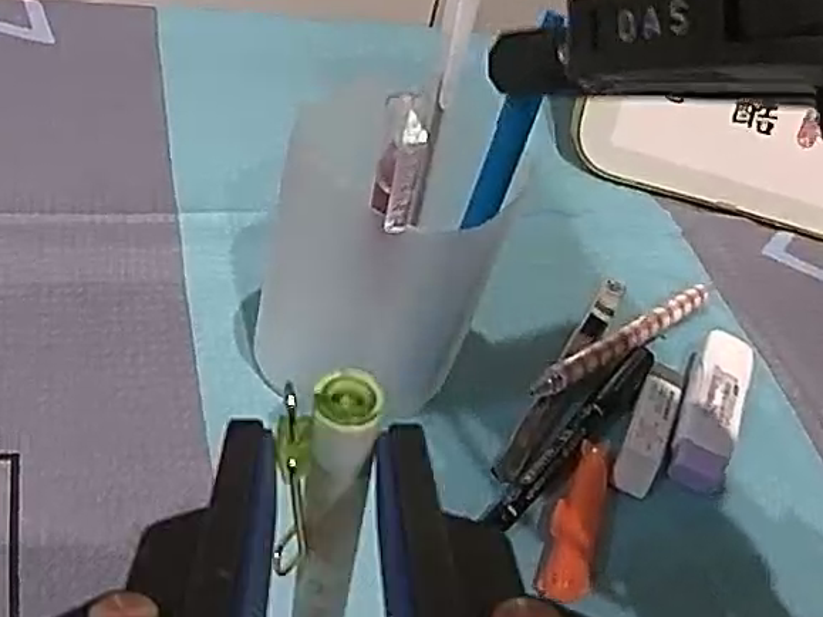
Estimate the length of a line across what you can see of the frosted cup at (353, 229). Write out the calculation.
Physical span ≈ 6.7 cm
Endpoints: (276, 212), (494, 262)
Apparent span = sqrt((494 - 276)^2 + (262 - 212)^2) = 224 px
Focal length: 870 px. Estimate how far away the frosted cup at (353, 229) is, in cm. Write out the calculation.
Distance = focal length * physical span / apparent span = 870 * 6.7 / 224 = 26.0 cm
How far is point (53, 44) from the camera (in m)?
0.447
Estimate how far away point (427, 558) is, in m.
0.090
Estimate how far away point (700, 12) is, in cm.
13.8
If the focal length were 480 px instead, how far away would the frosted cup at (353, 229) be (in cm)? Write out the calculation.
Distance = focal length * physical span / apparent span = 480 * 6.7 / 224 = 14.4 cm
